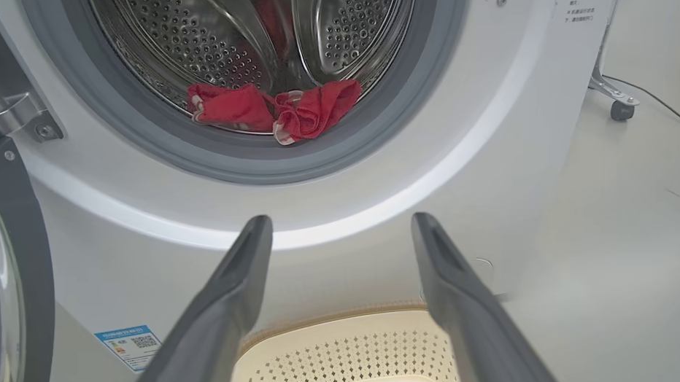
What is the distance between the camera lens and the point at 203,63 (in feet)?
2.09

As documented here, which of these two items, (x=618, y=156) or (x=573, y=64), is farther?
(x=618, y=156)

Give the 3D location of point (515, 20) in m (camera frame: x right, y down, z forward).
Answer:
(0.148, -0.143, 0.294)

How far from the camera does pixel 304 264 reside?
0.40 meters

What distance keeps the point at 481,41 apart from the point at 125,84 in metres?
0.30

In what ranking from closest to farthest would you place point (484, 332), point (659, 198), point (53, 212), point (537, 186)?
point (484, 332), point (53, 212), point (537, 186), point (659, 198)

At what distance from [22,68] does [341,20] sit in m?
0.45

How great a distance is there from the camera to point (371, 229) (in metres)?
0.39

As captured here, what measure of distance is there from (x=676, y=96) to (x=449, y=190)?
1.16m

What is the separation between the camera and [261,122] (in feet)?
1.27

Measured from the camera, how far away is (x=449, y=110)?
33.7cm

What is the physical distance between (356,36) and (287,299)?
43.8 cm

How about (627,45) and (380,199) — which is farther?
(627,45)

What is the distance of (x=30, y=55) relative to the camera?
249 mm

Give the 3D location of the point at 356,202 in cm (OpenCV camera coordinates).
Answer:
(1.8, 1.3, 38.3)

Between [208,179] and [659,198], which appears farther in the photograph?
[659,198]

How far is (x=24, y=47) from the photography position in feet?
0.80

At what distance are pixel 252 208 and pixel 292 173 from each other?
2.34 inches

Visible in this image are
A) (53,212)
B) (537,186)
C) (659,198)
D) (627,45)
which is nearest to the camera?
(53,212)

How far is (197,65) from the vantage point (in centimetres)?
63.9

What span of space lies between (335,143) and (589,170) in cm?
73.9

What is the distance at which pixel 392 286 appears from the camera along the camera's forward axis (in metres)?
0.46

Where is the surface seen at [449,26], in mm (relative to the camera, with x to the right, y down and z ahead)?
(90, -134, 286)
